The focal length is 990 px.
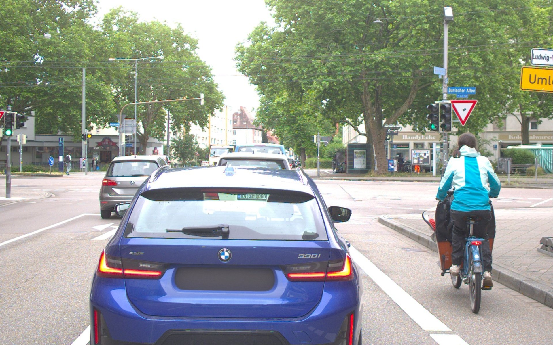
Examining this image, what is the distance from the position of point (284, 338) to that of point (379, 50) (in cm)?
6924

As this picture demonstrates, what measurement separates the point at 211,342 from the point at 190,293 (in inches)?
12.3

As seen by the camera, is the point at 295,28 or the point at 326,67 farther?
the point at 295,28

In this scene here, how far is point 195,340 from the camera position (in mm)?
5669

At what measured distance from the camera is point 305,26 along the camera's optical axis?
244 ft

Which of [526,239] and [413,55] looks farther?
[413,55]

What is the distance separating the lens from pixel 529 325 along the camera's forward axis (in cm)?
930

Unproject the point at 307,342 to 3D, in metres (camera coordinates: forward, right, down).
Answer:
(5.87, 0.19, 1.03)

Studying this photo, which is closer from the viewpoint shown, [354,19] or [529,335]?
[529,335]

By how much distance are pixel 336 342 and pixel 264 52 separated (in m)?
67.4

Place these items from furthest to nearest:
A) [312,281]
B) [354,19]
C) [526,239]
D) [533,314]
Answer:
[354,19]
[526,239]
[533,314]
[312,281]

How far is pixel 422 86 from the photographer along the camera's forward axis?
74.8 meters

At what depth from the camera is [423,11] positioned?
67089 millimetres

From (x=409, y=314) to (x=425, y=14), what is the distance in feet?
192

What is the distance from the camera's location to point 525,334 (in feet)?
28.8

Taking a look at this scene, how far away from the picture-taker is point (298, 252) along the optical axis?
580 cm

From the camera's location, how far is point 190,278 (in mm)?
5768

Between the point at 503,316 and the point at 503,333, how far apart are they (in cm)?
92

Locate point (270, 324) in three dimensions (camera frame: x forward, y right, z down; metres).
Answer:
(5.76, -0.03, 0.90)

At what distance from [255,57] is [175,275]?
67.2 m

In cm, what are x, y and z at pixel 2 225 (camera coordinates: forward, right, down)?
(2215, -610, 127)

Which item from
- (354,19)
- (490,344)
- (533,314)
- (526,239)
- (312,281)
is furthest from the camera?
(354,19)

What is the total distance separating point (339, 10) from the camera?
234 feet
